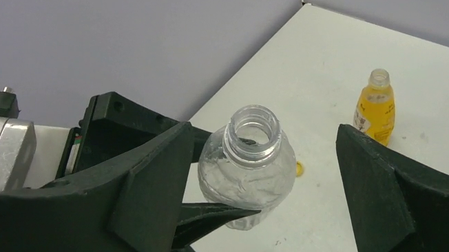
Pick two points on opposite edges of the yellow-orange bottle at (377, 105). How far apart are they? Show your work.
Actual span ~ 6.2 cm
Endpoints: (358, 100), (394, 110)
Span in pixels = sqrt((394 - 358)**2 + (110 - 100)**2) = 37 px
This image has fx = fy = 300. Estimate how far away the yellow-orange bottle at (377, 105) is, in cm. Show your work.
Depth = focal length * actual span / span in pixels = 300 * 6.2 / 37 = 50.3 cm
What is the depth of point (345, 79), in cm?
73.1
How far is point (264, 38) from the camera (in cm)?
88.6
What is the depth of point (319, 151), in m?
0.629
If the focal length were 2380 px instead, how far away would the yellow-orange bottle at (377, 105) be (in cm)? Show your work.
Depth = focal length * actual span / span in pixels = 2380 * 6.2 / 37 = 398.8 cm
